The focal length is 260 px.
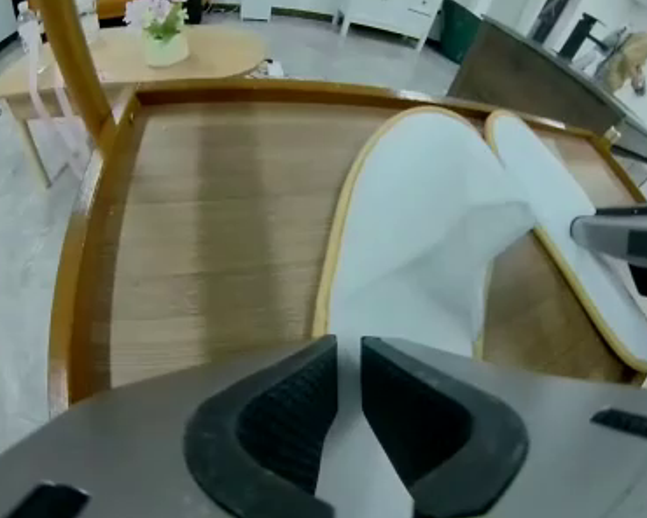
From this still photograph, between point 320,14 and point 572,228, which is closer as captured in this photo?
point 572,228

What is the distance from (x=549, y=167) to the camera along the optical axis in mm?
203

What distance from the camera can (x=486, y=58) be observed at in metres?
0.482

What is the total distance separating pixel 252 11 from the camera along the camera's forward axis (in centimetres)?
181.2

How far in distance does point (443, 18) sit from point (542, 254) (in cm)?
351.9

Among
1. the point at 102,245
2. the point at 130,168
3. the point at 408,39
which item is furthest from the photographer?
the point at 408,39

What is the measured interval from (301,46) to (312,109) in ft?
7.200

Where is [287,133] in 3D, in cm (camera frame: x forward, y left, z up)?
(16.8, 2.6, 8.5)

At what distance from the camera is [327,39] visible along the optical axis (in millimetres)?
1889

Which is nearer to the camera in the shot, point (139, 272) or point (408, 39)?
point (139, 272)

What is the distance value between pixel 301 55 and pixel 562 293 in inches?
84.93

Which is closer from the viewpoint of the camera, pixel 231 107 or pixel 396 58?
pixel 231 107

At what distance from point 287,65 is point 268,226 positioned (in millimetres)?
1886

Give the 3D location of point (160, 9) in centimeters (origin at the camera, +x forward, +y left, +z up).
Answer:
(42.2, 42.4, 58.4)

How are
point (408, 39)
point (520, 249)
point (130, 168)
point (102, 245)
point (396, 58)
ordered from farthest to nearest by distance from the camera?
1. point (408, 39)
2. point (396, 58)
3. point (520, 249)
4. point (130, 168)
5. point (102, 245)

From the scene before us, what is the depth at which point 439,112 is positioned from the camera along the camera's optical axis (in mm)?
160

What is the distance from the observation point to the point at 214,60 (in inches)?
23.23

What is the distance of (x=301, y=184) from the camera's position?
0.154 meters

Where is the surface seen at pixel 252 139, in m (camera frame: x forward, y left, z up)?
(0.161, 0.048, 0.077)

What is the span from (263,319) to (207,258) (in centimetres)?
4.0

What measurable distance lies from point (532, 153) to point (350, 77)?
1778mm

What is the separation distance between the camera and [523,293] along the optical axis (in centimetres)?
15.2

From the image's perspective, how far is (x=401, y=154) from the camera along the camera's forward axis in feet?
0.484
